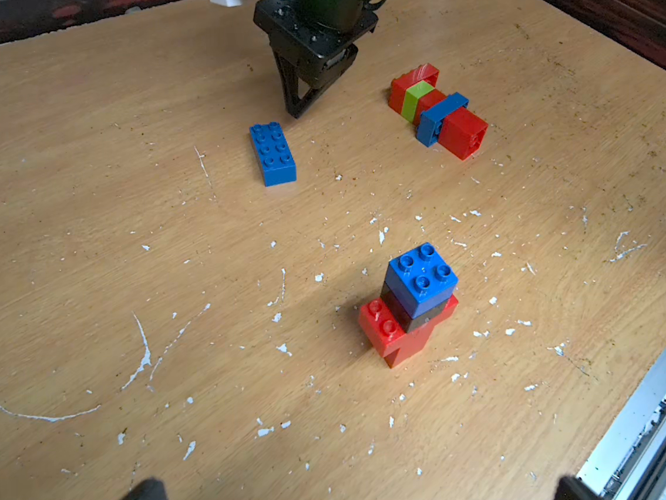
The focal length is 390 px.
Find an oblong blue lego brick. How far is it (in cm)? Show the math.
Position in the image: (433, 117)
Opposite edges: (418, 140), (458, 93)
Size in the image = √((458 - 418)² + (140 - 93)²) = 62 px
Actual size ≈ 6.8 cm
Distance = focal length × actual size / size in the image = 390 × 6.8 / 62 = 42.8 cm
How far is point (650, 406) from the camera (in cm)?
31.6
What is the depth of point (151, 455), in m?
0.26
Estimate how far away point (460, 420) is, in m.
0.29
